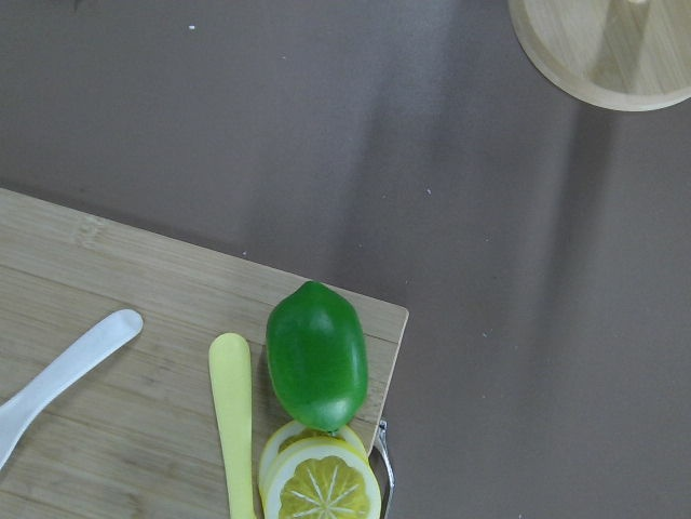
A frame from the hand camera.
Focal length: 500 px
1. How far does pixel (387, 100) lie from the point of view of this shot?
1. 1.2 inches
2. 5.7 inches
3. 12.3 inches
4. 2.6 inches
3. 12.3 inches
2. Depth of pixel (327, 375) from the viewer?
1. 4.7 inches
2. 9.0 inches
2. 9.0 inches
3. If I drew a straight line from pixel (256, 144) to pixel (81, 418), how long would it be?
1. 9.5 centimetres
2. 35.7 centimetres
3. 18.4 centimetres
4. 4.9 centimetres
3. 18.4 centimetres
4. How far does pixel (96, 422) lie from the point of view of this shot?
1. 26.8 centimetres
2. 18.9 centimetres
1. 26.8 centimetres
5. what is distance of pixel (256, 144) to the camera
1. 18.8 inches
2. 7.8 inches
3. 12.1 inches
3. 12.1 inches
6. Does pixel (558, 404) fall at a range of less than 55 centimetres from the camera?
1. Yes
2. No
1. Yes
